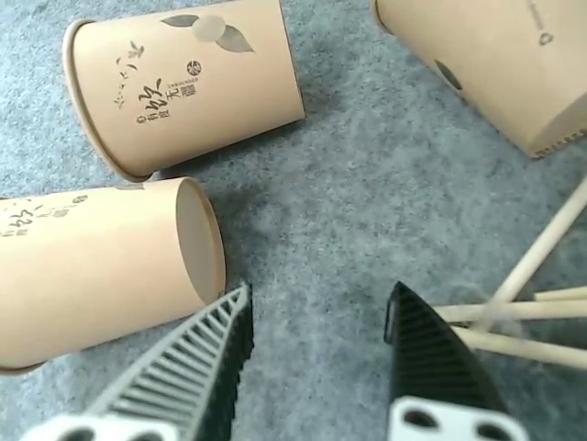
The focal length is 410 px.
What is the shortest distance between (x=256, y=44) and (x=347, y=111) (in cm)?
5.1

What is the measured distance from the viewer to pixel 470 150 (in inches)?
6.24

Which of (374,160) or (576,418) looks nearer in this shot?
(576,418)

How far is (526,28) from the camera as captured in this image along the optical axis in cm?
12.2

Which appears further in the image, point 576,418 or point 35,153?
point 35,153

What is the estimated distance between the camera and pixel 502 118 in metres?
0.139

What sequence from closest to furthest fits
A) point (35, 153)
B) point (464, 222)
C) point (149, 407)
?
point (149, 407) → point (464, 222) → point (35, 153)

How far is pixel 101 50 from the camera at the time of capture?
14.3 centimetres

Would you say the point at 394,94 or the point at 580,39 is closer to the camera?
the point at 580,39

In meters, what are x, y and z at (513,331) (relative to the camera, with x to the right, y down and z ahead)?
(0.071, 0.035, 0.135)

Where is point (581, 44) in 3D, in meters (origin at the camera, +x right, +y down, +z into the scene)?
(0.080, -0.050, 0.115)

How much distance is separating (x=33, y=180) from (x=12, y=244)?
113mm

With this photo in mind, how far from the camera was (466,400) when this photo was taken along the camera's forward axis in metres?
0.085

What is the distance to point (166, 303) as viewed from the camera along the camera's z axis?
134 millimetres

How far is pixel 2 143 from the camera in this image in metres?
0.241

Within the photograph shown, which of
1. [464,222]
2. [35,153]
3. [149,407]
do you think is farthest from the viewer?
[35,153]

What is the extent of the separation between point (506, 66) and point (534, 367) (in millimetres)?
94

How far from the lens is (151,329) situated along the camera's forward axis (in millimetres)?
177

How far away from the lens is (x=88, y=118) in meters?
0.146

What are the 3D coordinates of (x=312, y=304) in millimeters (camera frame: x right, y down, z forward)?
(7, 31, 158)

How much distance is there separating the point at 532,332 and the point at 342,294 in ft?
0.207

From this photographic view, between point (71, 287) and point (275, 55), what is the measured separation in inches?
4.01
